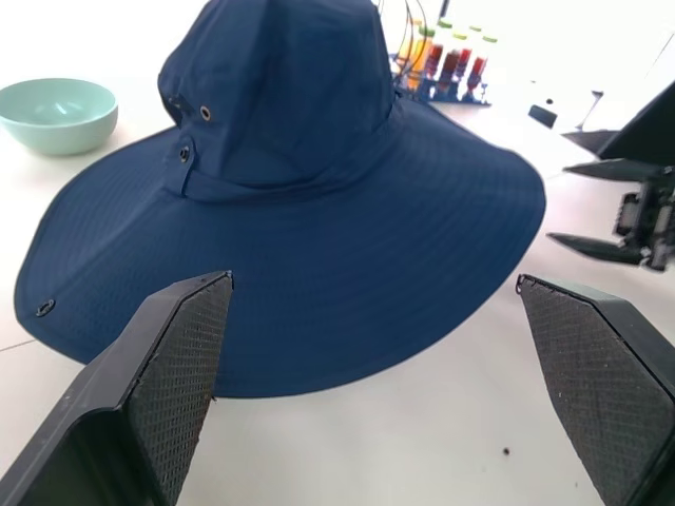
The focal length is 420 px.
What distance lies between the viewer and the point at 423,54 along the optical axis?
77.5 cm

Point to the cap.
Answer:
(316, 210)

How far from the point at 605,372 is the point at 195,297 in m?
0.07

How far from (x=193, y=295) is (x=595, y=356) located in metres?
0.08

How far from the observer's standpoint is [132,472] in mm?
62

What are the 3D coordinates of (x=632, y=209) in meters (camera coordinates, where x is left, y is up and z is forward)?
(-0.235, 0.036, 0.322)

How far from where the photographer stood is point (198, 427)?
79mm

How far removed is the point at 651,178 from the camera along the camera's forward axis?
12.28 inches

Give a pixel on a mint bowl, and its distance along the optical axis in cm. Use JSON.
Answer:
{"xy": [59, 111], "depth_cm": 51.1}

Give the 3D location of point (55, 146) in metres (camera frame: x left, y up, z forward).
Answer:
(0.298, 0.117, 0.438)

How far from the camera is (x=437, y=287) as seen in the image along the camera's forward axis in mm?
181

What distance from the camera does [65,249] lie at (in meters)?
0.21

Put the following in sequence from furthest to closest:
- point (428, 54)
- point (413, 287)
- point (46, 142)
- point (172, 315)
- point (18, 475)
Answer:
1. point (428, 54)
2. point (46, 142)
3. point (413, 287)
4. point (172, 315)
5. point (18, 475)

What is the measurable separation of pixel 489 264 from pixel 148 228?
0.531 feet

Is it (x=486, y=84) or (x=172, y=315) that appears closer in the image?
(x=172, y=315)

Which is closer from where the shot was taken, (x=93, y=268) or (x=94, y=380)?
(x=94, y=380)

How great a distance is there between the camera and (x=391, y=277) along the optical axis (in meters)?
0.18

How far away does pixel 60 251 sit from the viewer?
0.681 feet

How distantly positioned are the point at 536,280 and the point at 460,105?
827 mm
